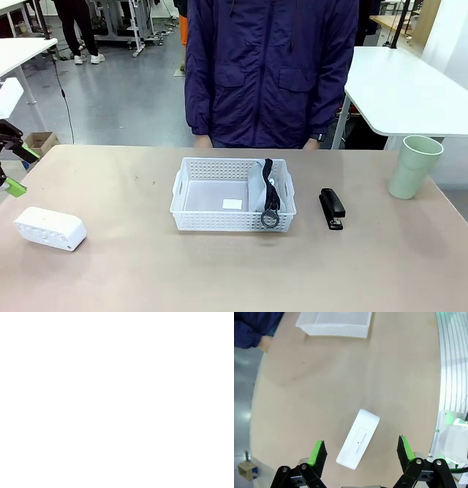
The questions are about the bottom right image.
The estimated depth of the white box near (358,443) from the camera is 273 millimetres.
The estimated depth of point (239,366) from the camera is 1547 millimetres.
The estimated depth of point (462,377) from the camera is 431 millimetres.
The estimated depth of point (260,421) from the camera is 393 millimetres.
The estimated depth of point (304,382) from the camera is 380 millimetres.
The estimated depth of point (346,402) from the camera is 357 millimetres.
